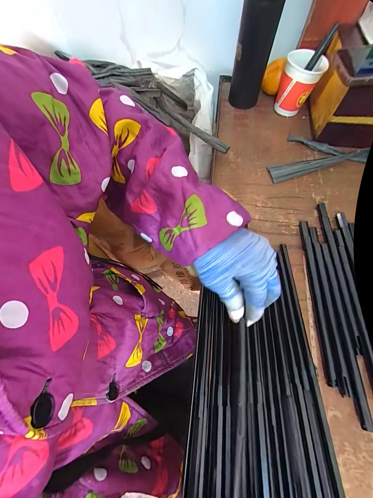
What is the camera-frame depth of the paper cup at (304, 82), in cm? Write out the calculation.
Opposite edges: (314, 51), (274, 109)
Actual size across the view ≈ 14.6 cm
Apparent size = sqrt((314 - 274)^2 + (109 - 51)^2) = 70 px
Focal length ≈ 200 px
Depth = focal length * actual size / apparent size = 200 * 14.6 / 70 = 41.7 cm
